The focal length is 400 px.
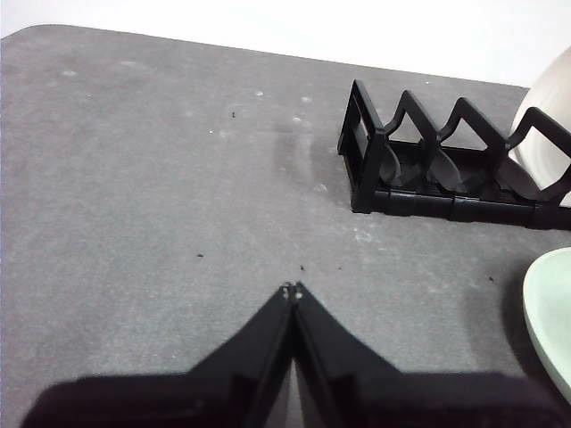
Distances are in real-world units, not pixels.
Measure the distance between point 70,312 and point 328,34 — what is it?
623 millimetres

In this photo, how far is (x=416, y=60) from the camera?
732 millimetres

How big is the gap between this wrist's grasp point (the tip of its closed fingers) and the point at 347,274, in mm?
172

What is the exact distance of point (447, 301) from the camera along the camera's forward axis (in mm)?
290

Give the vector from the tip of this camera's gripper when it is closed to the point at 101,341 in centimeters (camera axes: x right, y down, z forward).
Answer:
(-10.8, 4.5, 9.8)

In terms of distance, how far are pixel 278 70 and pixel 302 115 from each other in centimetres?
16.6

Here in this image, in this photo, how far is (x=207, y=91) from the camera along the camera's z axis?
1.754 feet

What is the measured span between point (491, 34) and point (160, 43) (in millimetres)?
565

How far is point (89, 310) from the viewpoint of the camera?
24.5 centimetres

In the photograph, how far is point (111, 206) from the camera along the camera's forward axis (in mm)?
322

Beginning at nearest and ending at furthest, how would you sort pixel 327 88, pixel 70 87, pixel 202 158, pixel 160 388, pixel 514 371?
1. pixel 160 388
2. pixel 514 371
3. pixel 202 158
4. pixel 70 87
5. pixel 327 88

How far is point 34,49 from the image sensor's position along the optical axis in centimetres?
57.5

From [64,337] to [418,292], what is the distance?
0.229 metres

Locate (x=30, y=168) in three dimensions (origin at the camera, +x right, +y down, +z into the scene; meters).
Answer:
(-0.223, -0.039, 0.347)

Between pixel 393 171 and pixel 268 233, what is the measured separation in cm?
13.9

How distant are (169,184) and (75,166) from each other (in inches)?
3.31

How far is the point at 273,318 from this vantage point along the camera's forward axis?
0.337ft

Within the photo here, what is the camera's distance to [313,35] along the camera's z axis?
70.3 centimetres

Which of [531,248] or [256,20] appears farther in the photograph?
[256,20]

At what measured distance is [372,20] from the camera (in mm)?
693

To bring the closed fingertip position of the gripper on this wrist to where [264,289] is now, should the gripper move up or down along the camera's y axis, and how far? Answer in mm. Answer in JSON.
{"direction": "down", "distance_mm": 24}

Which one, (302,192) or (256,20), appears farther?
(256,20)

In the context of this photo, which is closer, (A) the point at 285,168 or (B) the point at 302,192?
(B) the point at 302,192

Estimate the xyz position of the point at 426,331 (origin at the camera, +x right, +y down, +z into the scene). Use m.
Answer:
(0.087, 0.077, 0.266)

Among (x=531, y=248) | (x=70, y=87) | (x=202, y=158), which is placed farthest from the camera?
(x=70, y=87)

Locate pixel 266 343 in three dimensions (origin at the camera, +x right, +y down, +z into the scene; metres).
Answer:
(-0.006, 0.029, 0.090)

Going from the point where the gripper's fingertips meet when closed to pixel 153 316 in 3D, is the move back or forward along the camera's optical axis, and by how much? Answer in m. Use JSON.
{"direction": "forward", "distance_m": 0.115}
